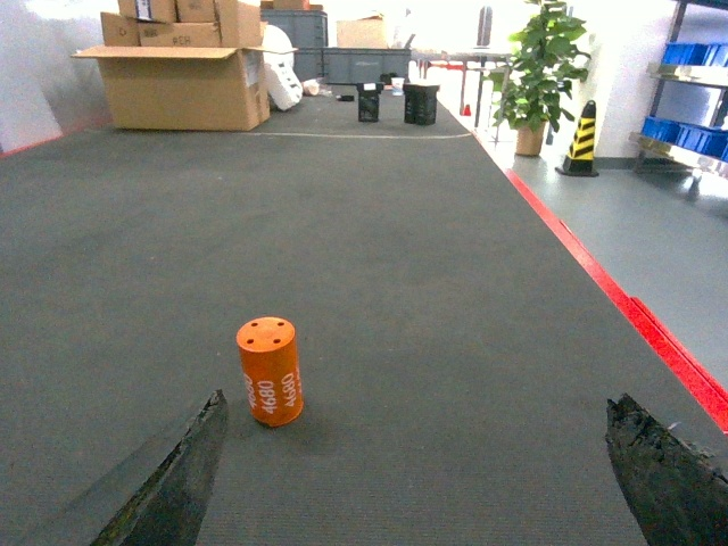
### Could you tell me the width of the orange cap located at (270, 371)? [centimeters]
4.2 centimeters

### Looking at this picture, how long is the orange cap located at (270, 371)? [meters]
0.090 meters

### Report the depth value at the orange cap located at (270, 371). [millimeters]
343 millimeters

